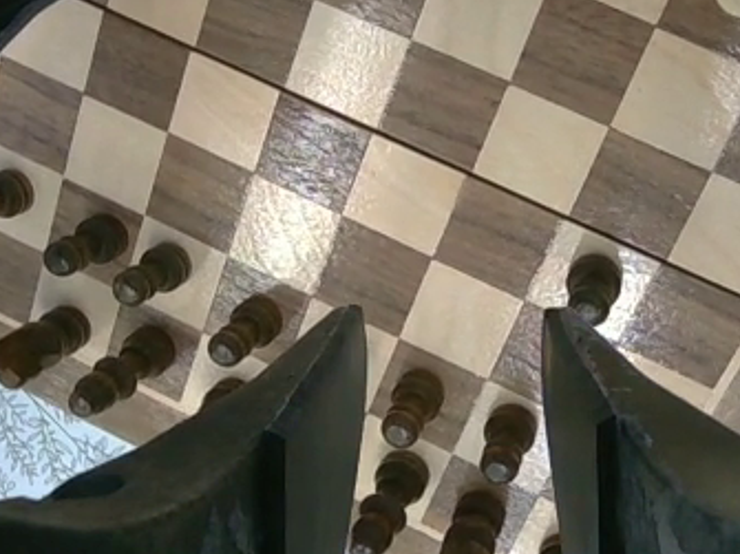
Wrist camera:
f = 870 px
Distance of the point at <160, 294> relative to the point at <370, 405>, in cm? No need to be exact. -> Approximately 8 cm.
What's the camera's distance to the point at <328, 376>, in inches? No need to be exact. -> Approximately 5 in.
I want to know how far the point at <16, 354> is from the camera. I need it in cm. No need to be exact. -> Approximately 28 cm.
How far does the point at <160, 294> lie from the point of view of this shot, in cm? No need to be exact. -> Approximately 30 cm.
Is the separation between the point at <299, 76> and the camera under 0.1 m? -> No.
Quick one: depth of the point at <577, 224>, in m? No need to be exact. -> Approximately 0.25 m.
